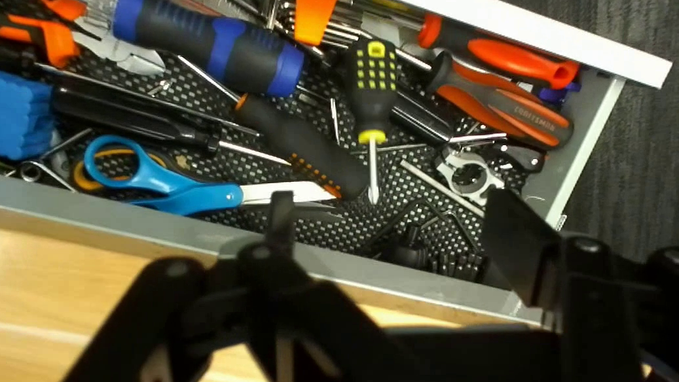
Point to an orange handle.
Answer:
(507, 105)

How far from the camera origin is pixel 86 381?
0.075m

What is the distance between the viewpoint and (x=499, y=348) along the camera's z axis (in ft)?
0.286

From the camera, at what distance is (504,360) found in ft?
0.278

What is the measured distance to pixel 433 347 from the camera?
8.7 centimetres

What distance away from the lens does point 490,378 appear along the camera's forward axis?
0.264ft

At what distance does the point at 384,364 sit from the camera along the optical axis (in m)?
0.074
